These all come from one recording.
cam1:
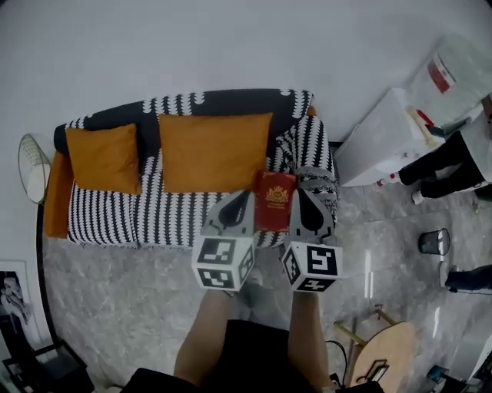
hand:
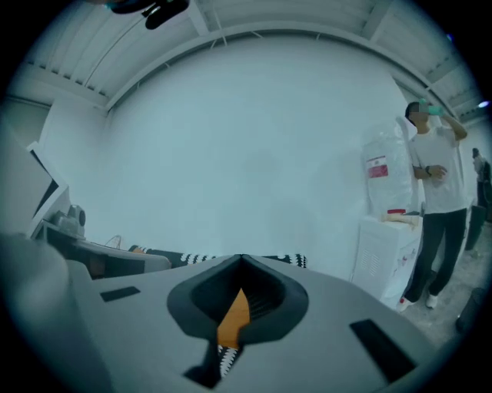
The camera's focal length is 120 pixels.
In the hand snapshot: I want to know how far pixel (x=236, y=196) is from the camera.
Approx. 66.3 cm.
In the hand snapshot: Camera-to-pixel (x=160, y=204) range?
Approx. 76.1 cm.
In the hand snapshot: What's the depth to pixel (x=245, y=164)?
Approx. 65.3 cm.
